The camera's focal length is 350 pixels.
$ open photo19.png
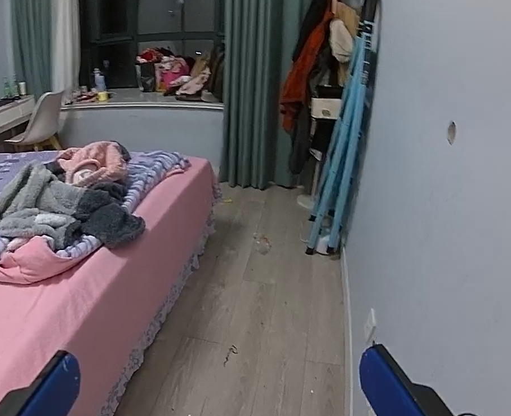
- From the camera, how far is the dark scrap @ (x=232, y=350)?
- Judging by eye, the dark scrap @ (x=232, y=350) is 1.27m from the camera.
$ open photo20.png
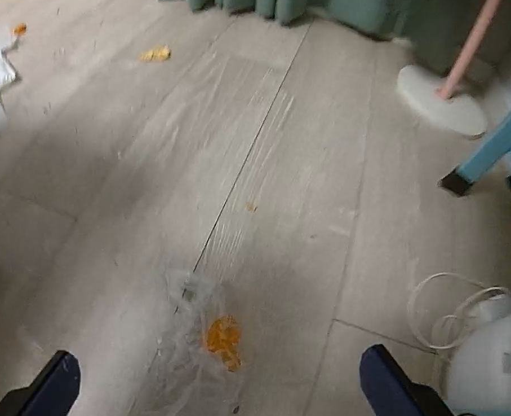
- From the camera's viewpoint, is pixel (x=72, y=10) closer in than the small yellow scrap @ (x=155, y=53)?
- No
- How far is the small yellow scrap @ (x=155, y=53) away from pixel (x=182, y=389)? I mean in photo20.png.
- The vector from the small yellow scrap @ (x=155, y=53) to pixel (x=182, y=389) has a length of 0.65m.
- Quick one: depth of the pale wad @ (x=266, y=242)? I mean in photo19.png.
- The picture puts the pale wad @ (x=266, y=242) at a depth of 1.99m.
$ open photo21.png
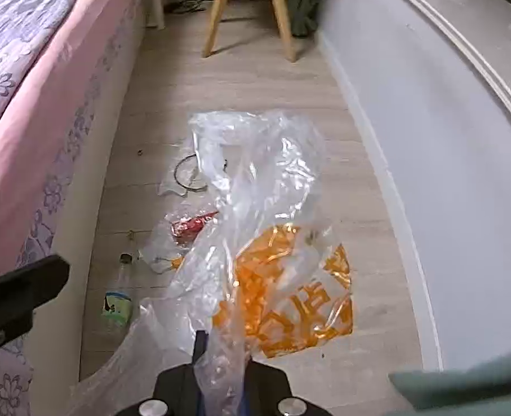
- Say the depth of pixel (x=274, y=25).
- The camera is separated from pixel (x=274, y=25) by 1.69m.
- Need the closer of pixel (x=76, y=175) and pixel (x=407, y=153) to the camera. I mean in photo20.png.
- Of pixel (x=407, y=153) and pixel (x=76, y=175), the one nearer the lens is pixel (x=76, y=175).
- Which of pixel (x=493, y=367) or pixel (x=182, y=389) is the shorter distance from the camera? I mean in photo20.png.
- For pixel (x=493, y=367) versus pixel (x=182, y=389), closer to the camera is pixel (x=493, y=367).
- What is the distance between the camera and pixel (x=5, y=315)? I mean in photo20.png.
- The distance between the lens and pixel (x=5, y=315) is 0.34m.
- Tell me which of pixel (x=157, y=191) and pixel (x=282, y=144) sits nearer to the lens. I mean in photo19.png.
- In the comparison between pixel (x=157, y=191) and pixel (x=282, y=144), the closer to the camera is pixel (x=157, y=191).
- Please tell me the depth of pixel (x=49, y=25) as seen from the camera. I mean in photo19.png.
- Relative to the camera, pixel (x=49, y=25) sits at a depth of 2.30m.
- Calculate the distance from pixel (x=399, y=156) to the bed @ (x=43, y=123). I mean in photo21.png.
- The real-world distance between pixel (x=399, y=156) and the bed @ (x=43, y=123) is approximately 0.98m.
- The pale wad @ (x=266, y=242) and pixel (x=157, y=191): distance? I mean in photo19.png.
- Measured in 3D, the distance from the pale wad @ (x=266, y=242) to pixel (x=157, y=191) is 0.82m.
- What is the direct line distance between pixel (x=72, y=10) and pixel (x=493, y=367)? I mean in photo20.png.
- The Euclidean distance from pixel (x=72, y=10) to pixel (x=493, y=367) measures 1.22m.
